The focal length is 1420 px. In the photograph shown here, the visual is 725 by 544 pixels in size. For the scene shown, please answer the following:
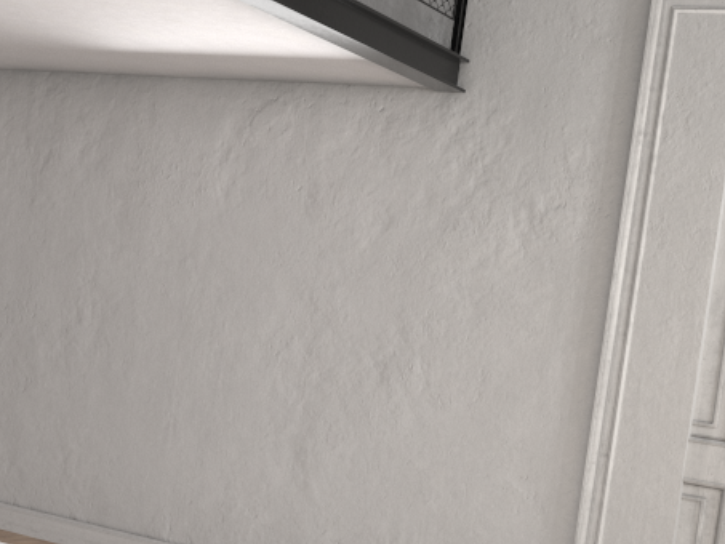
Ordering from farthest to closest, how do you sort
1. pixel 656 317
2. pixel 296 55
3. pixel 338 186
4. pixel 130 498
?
pixel 130 498, pixel 338 186, pixel 296 55, pixel 656 317

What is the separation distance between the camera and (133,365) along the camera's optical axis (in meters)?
7.32

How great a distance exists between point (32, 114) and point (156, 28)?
1960mm

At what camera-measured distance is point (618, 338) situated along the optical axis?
5955 millimetres

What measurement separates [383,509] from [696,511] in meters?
1.48

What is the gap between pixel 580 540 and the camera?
5916mm

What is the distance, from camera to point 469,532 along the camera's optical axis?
6.22 m

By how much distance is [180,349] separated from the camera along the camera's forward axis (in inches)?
283

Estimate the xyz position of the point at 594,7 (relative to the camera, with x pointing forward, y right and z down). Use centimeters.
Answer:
(619, 101, -114)

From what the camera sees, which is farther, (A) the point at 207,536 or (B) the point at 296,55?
(A) the point at 207,536

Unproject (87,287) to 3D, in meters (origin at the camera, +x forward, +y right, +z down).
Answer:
(7.54, -1.43, 0.09)

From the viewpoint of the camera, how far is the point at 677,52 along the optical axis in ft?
19.6

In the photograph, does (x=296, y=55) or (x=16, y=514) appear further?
(x=16, y=514)

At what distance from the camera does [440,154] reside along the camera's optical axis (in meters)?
6.51

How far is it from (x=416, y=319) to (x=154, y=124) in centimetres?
187

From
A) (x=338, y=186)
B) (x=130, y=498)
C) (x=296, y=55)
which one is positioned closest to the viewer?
(x=296, y=55)

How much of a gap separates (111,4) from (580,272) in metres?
2.22

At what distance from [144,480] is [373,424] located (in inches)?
54.3

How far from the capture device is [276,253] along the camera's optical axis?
6.93m

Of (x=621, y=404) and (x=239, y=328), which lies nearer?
(x=621, y=404)

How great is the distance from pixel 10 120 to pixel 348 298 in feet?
7.94

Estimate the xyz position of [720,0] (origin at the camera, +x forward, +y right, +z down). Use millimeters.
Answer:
(5886, 1482, -1118)

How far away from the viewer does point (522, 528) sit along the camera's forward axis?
6.09 meters
